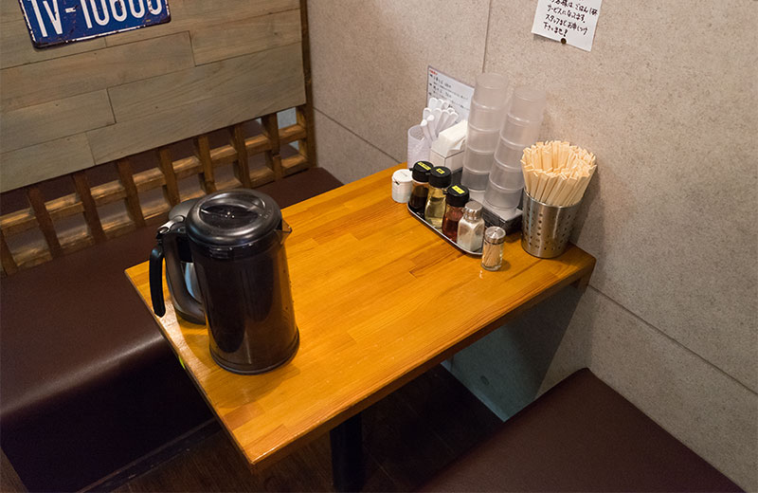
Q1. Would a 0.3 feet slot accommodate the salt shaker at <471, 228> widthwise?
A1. Yes.

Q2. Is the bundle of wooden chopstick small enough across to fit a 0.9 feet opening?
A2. Yes.

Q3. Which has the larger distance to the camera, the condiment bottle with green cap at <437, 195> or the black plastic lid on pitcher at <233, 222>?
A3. condiment bottle with green cap

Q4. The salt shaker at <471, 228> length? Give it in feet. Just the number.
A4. 0.3

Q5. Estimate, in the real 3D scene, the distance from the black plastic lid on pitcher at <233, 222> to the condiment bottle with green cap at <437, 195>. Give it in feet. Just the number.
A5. 1.6

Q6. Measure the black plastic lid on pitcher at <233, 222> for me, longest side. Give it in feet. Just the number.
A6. 0.4

